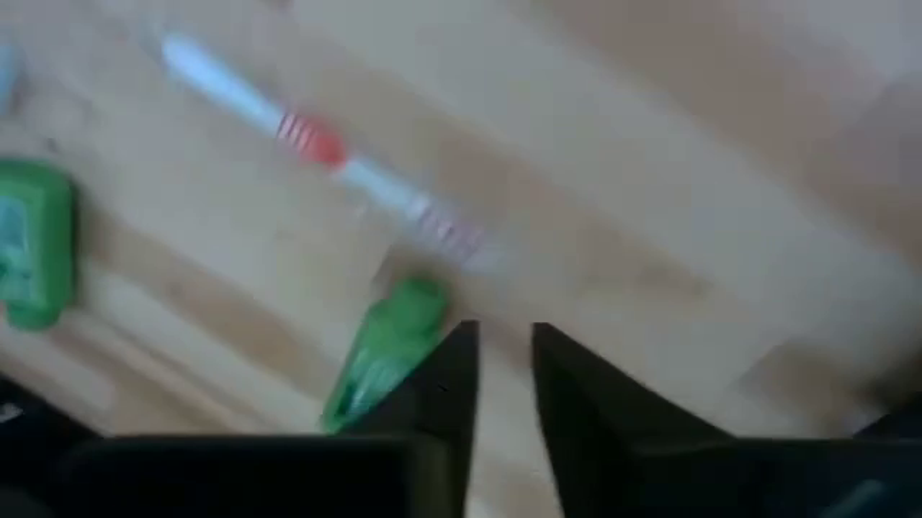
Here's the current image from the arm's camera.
[request] Do I correct left or right to get aligned with the toothbrush at column 324, row 144?
[reply] Left.
[request] tell me up or down in the wrist image to point at the green bottle at column 383, row 353
[reply] Down.
[request] Which way is the green bottle at column 383, row 353 from the fingertips, left or right, and how far?
[reply] Left by 1.7 inches.
[request] How far forward, along the gripper's axis, is the green bottle at column 383, row 353 from the tips of the jaws?
[reply] 2.8 inches.
[request] Determine the axial distance between the fingertips and the toothbrush at column 324, row 144.
[reply] 4.2 inches.
